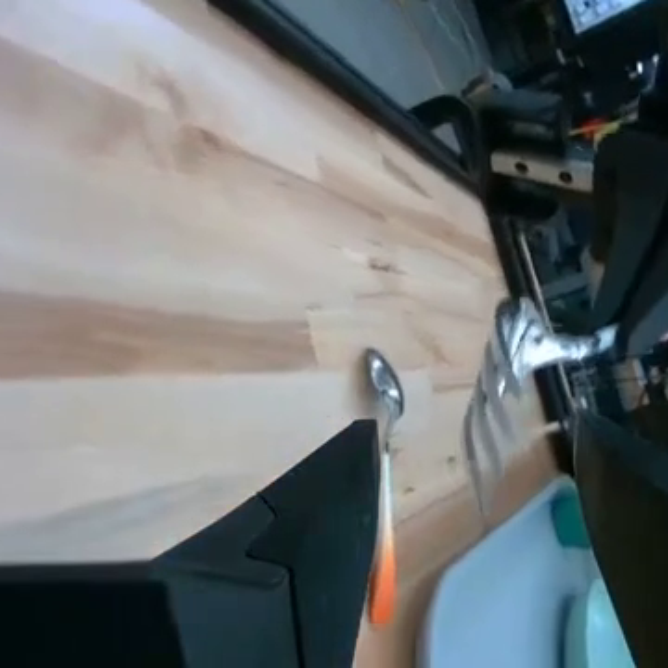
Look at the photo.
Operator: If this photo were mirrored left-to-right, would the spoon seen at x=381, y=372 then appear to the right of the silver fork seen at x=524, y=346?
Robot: yes
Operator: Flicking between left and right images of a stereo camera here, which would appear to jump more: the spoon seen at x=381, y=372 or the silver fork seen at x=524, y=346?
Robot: the silver fork
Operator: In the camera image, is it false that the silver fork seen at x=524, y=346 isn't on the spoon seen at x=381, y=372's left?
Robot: no
